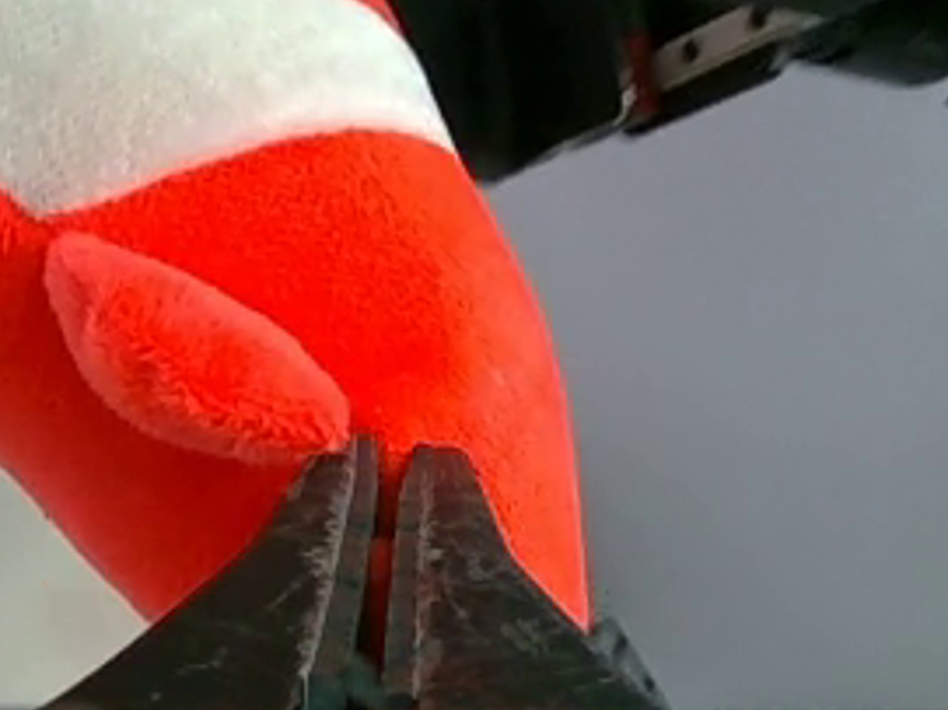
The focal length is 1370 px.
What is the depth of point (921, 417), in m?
0.717
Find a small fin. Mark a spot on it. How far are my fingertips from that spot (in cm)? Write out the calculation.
Where the fingertips would meet: at (396, 469), depth: about 14.9 cm
Small fin: at (187, 361), depth: about 13.9 cm
Forward = object depth - fingertip depth = 13.9 - 14.9 = -1.0 cm
Right of the fingertips: about -2.1 cm
Down from the fingertips: about -1.2 cm
Distance = sqrt(forward^2 + right^2 + down^2) = sqrt((-1.0)^2 + (-2.1)^2 + (-1.2)^2) = 2.6 cm
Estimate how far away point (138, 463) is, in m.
0.147
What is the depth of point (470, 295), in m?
0.161
